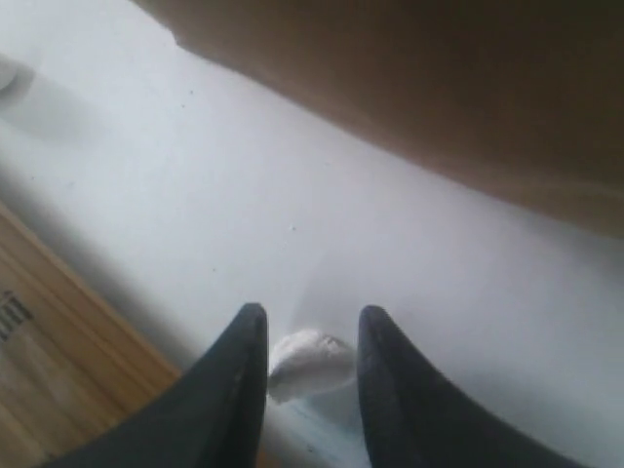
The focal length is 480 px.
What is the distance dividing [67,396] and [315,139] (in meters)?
0.10

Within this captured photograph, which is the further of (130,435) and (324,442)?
(324,442)

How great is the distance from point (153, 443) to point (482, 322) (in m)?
0.10

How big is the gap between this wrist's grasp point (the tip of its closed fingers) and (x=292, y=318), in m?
0.02

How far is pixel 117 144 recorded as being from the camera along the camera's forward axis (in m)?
0.15

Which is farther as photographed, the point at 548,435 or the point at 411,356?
the point at 548,435

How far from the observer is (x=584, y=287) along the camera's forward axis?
0.13 m

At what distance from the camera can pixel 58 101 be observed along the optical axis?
0.15 meters

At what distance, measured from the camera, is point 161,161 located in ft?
0.48

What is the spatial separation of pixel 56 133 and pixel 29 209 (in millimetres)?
25

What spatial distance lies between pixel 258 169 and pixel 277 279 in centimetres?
3.3

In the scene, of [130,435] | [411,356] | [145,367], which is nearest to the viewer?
[130,435]

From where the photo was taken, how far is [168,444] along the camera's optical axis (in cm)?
6.4

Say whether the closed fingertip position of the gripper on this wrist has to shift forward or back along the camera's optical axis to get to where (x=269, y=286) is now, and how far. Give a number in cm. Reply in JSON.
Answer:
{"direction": "forward", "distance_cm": 2.2}

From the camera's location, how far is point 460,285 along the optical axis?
136mm

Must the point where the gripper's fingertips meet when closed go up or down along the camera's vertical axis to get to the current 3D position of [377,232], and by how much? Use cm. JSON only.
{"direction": "up", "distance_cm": 2.6}

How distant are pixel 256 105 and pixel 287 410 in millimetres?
90

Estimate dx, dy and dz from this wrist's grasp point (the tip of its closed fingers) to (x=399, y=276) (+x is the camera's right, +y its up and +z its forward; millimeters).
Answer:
(26, 14, 18)

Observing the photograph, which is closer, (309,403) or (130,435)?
(130,435)

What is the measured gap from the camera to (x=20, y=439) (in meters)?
0.12

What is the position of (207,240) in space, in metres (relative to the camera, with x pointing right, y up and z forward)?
(-0.031, -0.008, 0.145)

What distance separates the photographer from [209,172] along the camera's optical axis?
0.478 ft

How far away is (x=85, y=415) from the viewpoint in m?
0.12

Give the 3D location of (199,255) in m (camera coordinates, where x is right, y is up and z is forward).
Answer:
(-0.033, -0.013, 0.145)

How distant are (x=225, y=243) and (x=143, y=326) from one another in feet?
0.11

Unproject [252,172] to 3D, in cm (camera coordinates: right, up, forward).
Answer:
(-1.8, 1.2, 14.4)

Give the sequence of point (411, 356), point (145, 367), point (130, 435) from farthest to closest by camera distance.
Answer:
point (145, 367), point (411, 356), point (130, 435)
